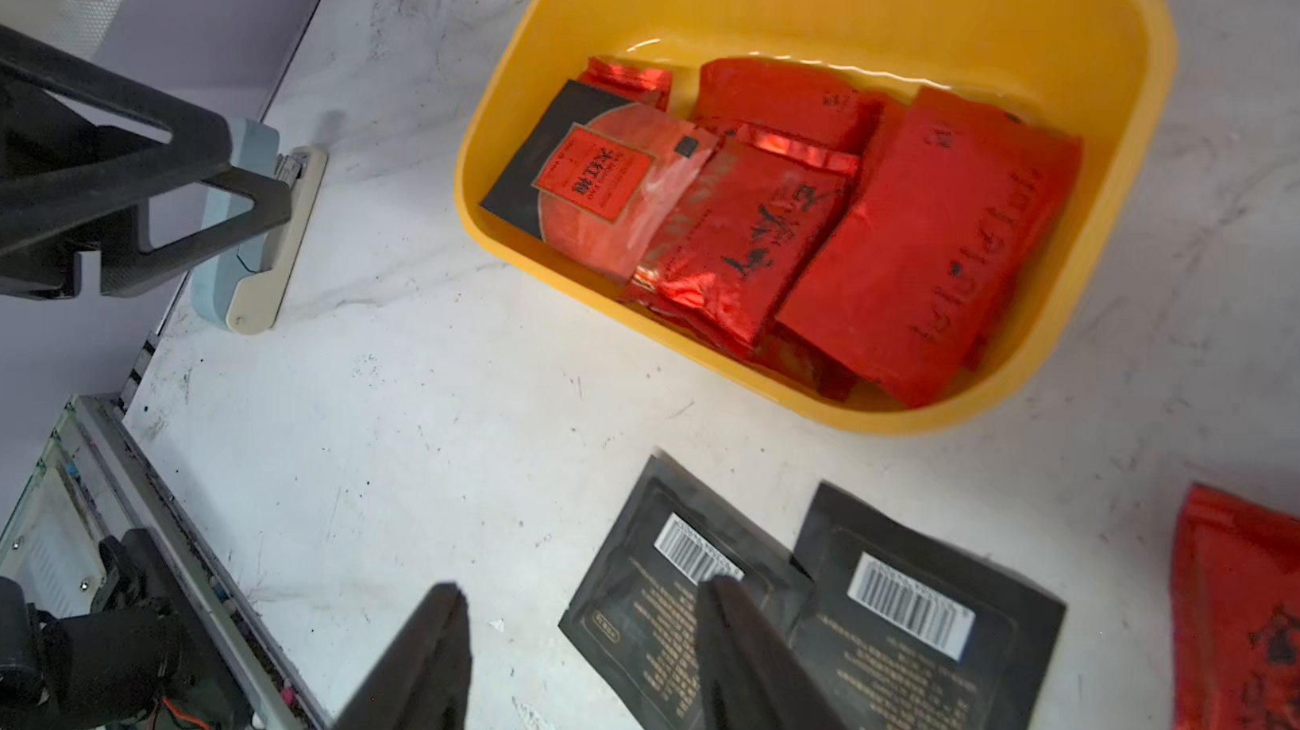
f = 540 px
**Question:** For the red pouch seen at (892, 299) to reach the plain yellow storage box seen at (1024, 18), which vertical direction in the image does it need to move? Answer in JSON.
**Answer:** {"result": "up"}

**Question:** In which horizontal direction must the plain yellow storage box seen at (1024, 18) be translated to be centred in the frame? Answer in JSON.
**Answer:** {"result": "left"}

